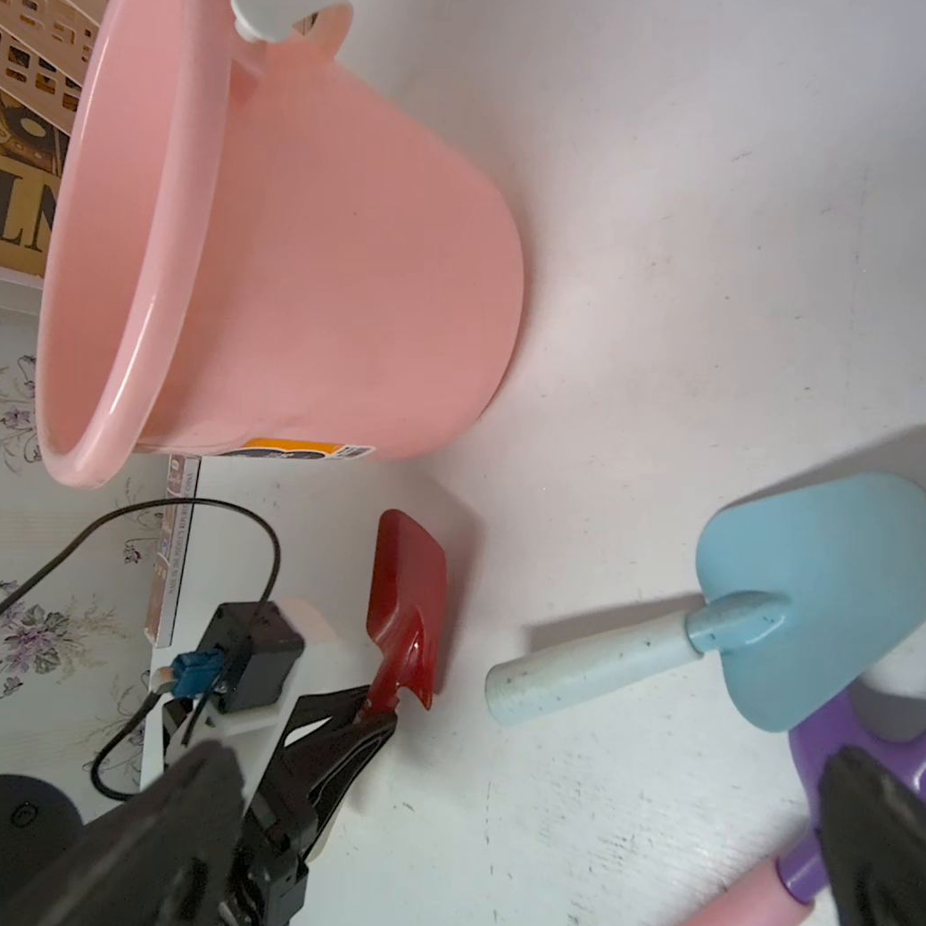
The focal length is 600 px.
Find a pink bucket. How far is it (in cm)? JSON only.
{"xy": [286, 256], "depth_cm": 21.5}
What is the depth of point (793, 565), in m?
0.210
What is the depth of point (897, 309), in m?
0.204
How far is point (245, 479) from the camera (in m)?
0.560
